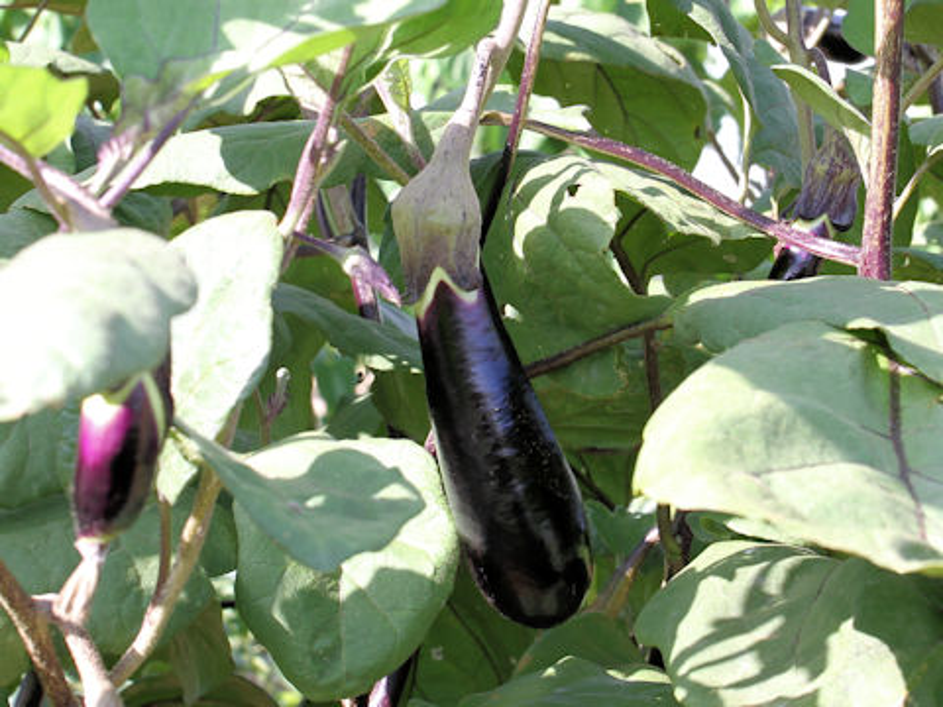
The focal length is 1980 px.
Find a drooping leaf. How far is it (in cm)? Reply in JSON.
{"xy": [221, 326], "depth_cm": 70.3}
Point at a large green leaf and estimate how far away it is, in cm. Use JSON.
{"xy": [572, 299], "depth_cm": 94.6}
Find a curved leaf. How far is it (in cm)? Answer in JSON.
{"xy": [350, 596], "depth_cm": 79.9}
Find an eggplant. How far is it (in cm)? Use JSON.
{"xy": [499, 462], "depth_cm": 80.2}
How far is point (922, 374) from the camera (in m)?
0.756
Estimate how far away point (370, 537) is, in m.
0.642
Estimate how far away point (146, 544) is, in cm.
85.1
